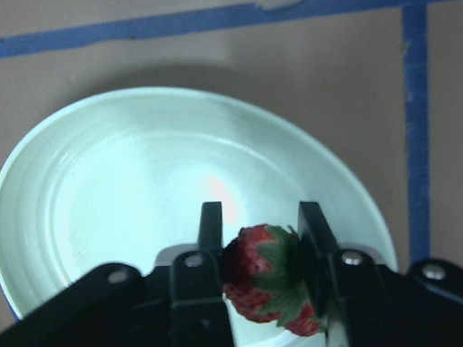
### The strawberry near (263, 283) stays where it is. Does the plate near (108, 182) need to be moved left or right to reach it? Return JSON.
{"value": "right"}

### quick depth q: does the plate near (108, 182) need to go farther from the cam or closer to the cam to get to the strawberry near (263, 283)? Return JSON.
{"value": "closer"}

### On screen, relative to the plate near (108, 182), is the strawberry near (263, 283) up or down? Return JSON.
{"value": "down"}

